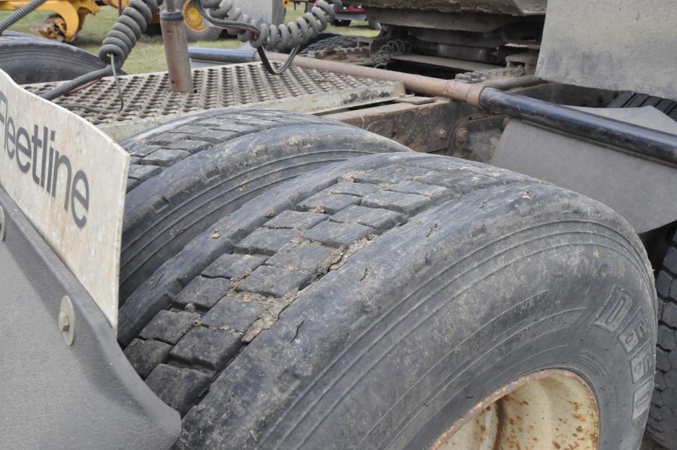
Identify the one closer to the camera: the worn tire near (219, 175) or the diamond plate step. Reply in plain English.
Between the worn tire near (219, 175) and the diamond plate step, the one that comes first in depth is the worn tire.
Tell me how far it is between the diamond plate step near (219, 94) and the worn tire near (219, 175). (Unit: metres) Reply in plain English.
distance from the diamond plate step near (219, 94) to the worn tire near (219, 175) is roughly 0.73 metres
